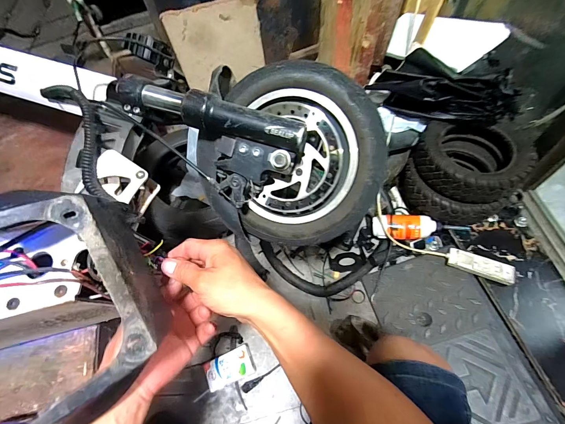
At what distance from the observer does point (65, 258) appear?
0.950ft

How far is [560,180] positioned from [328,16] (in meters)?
0.821

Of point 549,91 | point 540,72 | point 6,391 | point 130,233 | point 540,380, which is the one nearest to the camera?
point 130,233

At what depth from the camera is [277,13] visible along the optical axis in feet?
2.612

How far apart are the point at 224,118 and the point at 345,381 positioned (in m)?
0.301

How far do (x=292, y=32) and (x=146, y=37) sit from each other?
0.583m

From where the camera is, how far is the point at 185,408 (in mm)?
683

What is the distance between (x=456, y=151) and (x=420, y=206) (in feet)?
0.725

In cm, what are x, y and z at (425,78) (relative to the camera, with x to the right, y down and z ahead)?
(33.8, -31.4, 69.1)

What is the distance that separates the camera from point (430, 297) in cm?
73.0

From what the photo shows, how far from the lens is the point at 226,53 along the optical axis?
812 mm

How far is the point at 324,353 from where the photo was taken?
301 mm

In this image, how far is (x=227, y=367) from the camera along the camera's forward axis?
700mm

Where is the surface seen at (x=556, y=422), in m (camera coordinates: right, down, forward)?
(0.540, 0.413, 0.578)

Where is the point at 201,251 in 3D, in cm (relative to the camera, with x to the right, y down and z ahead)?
(-10.0, 4.8, 36.3)

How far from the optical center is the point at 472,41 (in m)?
0.761

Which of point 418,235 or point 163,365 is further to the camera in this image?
point 418,235

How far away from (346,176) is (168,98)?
24.2cm

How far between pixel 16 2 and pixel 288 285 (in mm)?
2577

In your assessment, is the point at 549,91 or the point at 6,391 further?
the point at 549,91

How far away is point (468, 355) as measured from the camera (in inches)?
26.27

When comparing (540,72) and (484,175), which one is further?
(540,72)

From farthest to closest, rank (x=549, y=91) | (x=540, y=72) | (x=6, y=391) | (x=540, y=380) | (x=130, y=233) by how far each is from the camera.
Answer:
(x=540, y=72), (x=549, y=91), (x=540, y=380), (x=6, y=391), (x=130, y=233)
